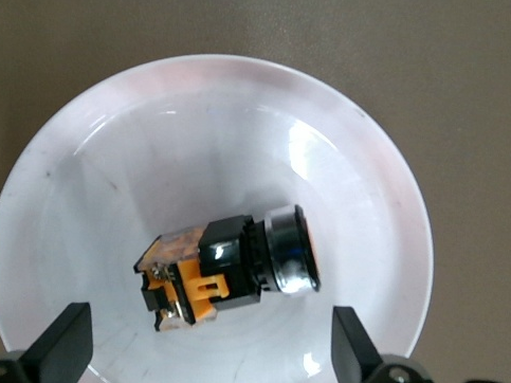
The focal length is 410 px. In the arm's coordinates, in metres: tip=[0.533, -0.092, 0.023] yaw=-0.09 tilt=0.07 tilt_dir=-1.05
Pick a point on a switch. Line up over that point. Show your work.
Switch: at (224, 269)
Going straight down, the gripper lands at: (215, 315)
Offset right in the picture ≈ 0.004 m
Offset up in the picture ≈ 0.024 m
Picture right, in the arm's axes = (cos(yaw), sin(yaw)) = (cos(-0.09), sin(-0.09)) = (0.996, -0.090)
Picture up, in the arm's axes = (-sin(yaw), cos(yaw)) = (0.090, 0.996)
Move = offset right * picture right + offset up * picture up = 0.004 * (0.996, -0.090) + 0.024 * (0.090, 0.996) = (0.006, 0.024) m
Target = tip + move = (0.533, -0.092) + (0.006, 0.024) = (0.539, -0.068) m
Distance to move = sqrt(0.006^2 + 0.024^2) = 0.025 m
Lined up before moving (within 0.02 m)? 0.025 >= 0.02, so no
